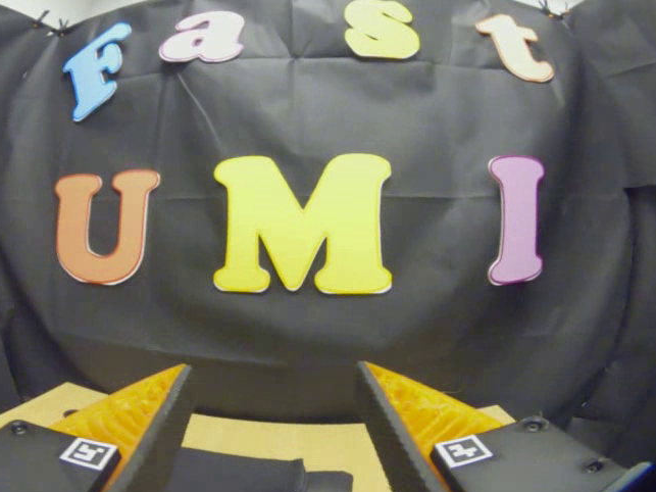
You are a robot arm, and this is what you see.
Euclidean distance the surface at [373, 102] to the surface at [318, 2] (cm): 42
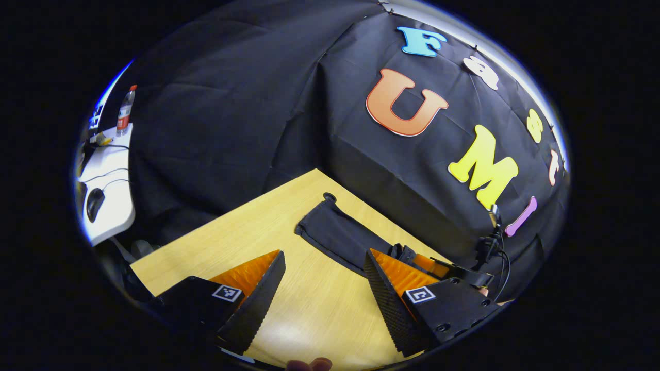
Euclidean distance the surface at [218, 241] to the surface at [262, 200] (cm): 19
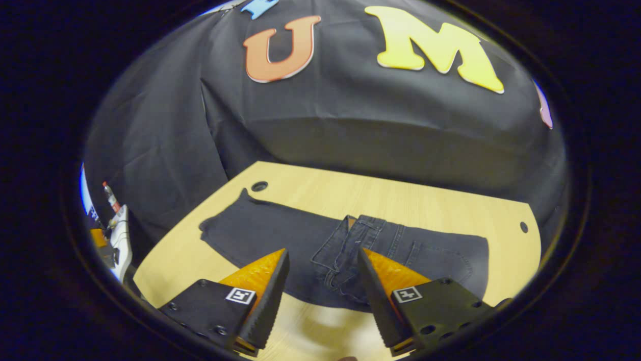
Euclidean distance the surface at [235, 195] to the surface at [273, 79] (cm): 40
